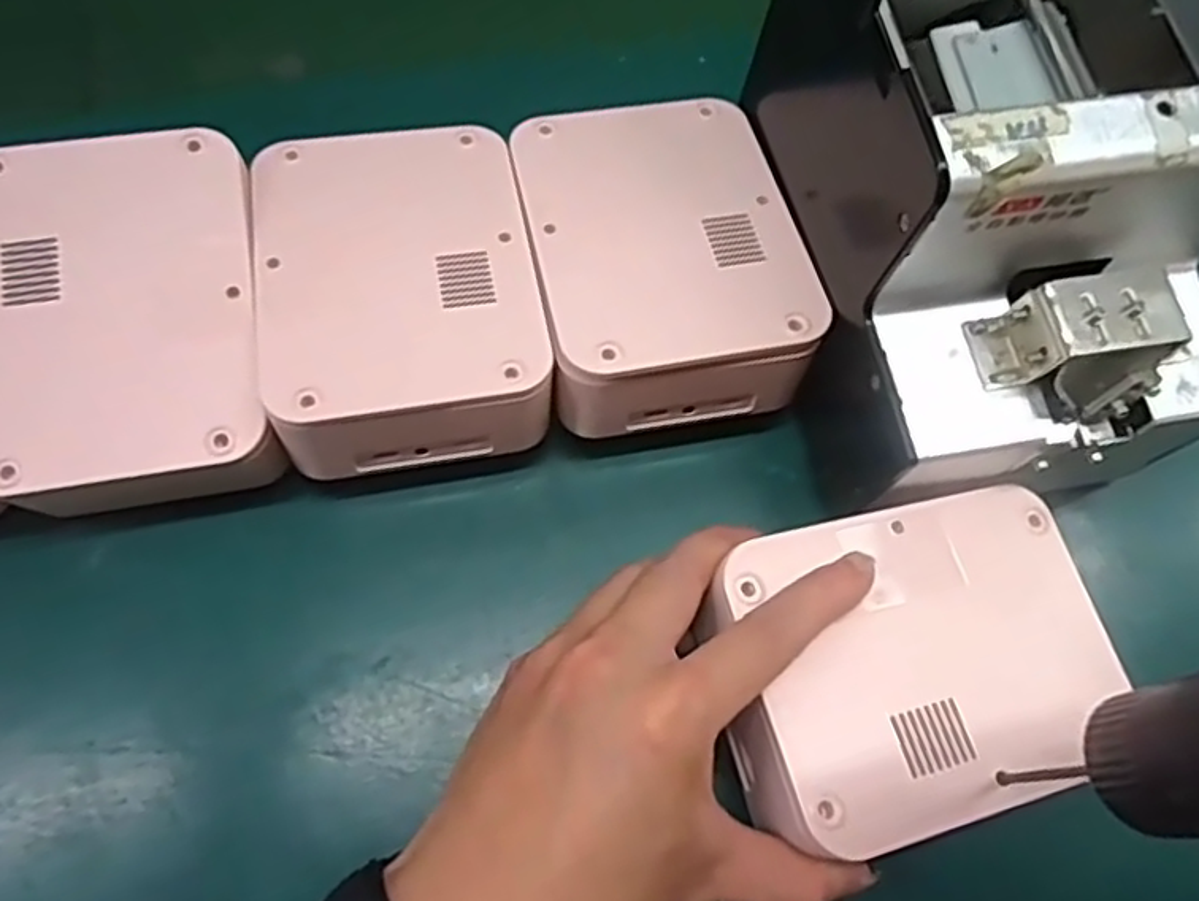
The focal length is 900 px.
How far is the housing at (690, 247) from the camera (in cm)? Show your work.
Edges: (647, 104), (705, 420)
Actual span ≈ 12.3 cm
Span in pixels = √((705 - 647)² + (420 - 104)²) = 321 px
Depth = focal length × actual span / span in pixels = 900 × 12.3 / 321 = 34.5 cm
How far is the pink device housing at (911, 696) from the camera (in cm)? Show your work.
Edges: (726, 733), (1099, 615)
Actual span ≈ 12.8 cm
Span in pixels = √((1099 - 726)² + (733 - 615)²) = 391 px
Depth = focal length × actual span / span in pixels = 900 × 12.8 / 391 = 29.5 cm
